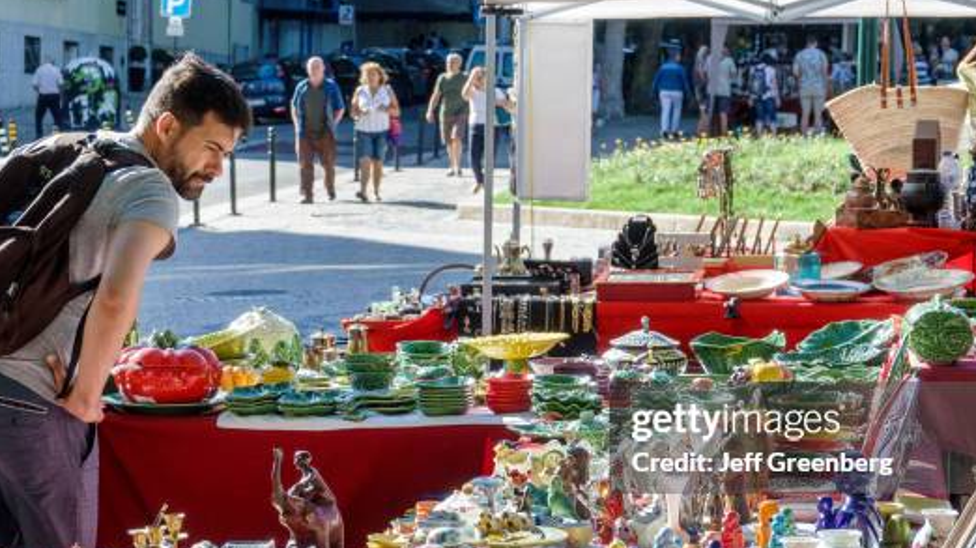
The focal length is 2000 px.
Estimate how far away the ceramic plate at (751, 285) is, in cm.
884.4
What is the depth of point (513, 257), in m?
9.62
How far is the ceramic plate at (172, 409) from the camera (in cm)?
618.8
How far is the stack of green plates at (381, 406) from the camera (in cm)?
630.9
